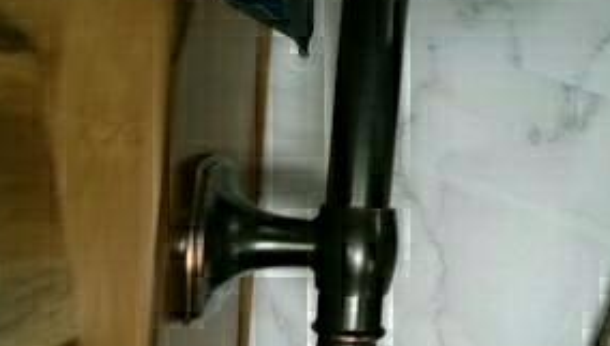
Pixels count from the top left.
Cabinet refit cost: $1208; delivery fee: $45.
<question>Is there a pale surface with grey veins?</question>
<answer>Yes, a pale surface with grey veins is visible.</answer>
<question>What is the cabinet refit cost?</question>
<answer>$1208</answer>
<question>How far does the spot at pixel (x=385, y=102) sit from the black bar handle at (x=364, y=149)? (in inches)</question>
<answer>0.6 inches</answer>
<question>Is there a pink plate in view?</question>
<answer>No, there is no pink plate in view.</answer>
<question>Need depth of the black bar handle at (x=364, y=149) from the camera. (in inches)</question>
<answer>8.1 inches</answer>
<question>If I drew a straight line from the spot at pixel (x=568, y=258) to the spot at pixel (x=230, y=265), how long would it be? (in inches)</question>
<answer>5.9 inches</answer>
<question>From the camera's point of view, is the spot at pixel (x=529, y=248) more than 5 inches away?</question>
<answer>yes</answer>
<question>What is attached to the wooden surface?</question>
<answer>Handle</answer>
